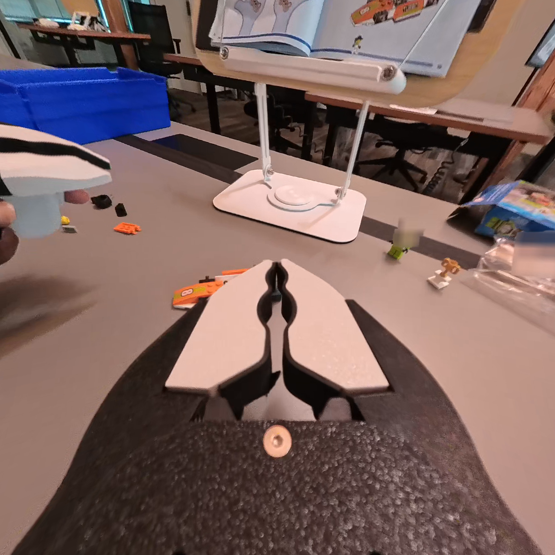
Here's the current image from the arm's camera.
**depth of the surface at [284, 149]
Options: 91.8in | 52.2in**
91.8in

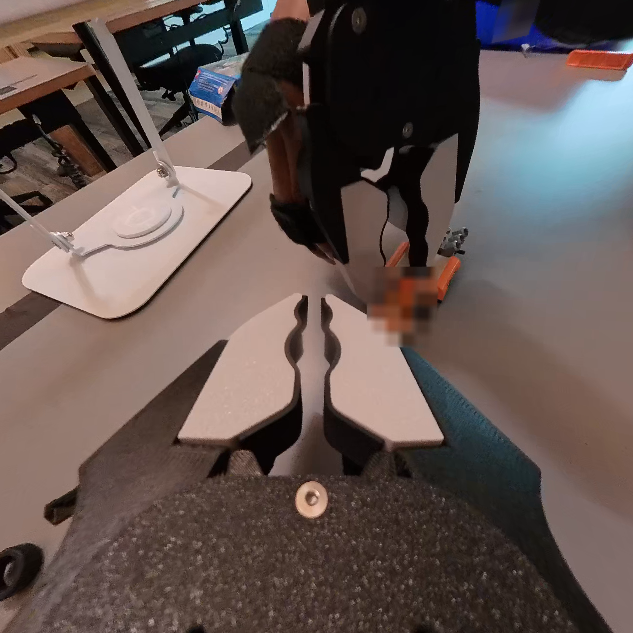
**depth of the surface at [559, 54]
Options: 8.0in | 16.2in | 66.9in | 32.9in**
16.2in

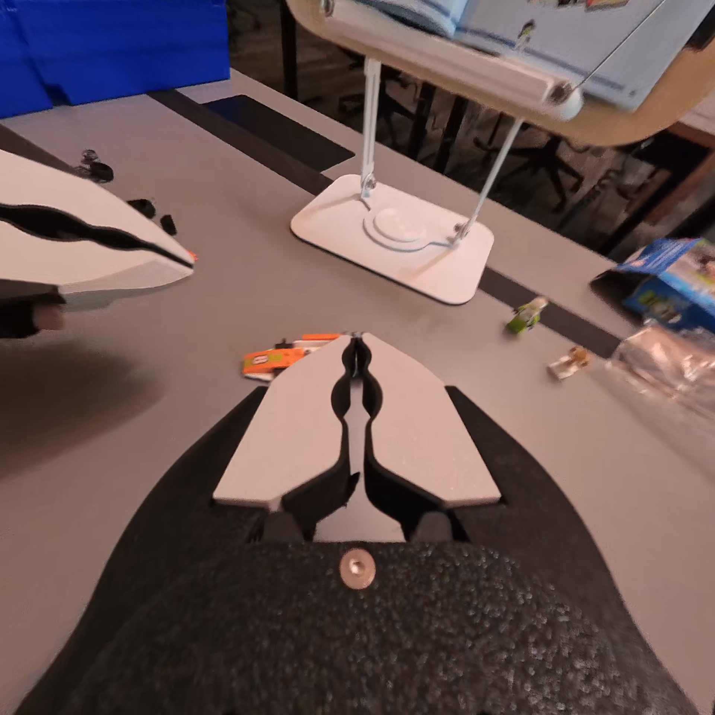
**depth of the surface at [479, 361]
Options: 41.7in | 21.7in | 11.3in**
11.3in

